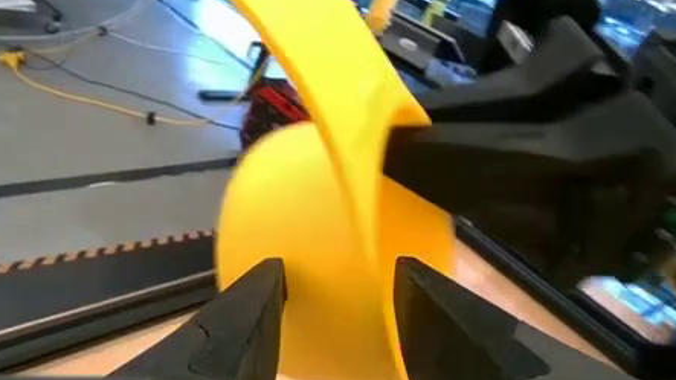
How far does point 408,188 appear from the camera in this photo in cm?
15.5

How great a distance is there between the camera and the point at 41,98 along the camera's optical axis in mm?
2190

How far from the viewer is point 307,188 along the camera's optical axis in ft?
0.374

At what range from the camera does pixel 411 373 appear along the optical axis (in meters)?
0.096

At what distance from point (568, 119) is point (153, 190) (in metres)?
2.012

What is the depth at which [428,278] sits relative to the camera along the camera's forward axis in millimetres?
94

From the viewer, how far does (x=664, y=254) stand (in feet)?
0.472

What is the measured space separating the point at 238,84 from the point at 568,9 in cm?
330.9

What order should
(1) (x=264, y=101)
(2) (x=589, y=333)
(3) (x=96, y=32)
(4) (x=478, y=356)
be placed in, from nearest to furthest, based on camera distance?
(4) (x=478, y=356) < (2) (x=589, y=333) < (1) (x=264, y=101) < (3) (x=96, y=32)

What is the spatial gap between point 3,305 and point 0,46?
70.88 inches

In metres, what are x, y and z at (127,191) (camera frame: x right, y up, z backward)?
(-0.843, -0.006, -1.901)

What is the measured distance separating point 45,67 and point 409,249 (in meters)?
2.851

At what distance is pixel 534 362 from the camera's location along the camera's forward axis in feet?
0.212

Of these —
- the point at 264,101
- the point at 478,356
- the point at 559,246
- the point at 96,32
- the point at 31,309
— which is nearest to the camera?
the point at 478,356

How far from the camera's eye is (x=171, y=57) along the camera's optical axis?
3249mm

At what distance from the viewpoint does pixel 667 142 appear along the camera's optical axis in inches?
5.44

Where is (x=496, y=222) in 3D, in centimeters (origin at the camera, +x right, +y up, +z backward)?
(5.0, -1.0, -16.1)

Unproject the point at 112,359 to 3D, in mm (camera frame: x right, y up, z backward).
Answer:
(-161, -121, -336)

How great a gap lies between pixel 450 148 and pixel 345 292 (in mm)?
58

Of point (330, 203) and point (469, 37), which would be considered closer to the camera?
point (330, 203)

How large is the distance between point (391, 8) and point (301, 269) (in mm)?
2297

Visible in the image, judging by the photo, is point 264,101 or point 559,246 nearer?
point 559,246

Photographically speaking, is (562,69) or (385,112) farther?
(562,69)
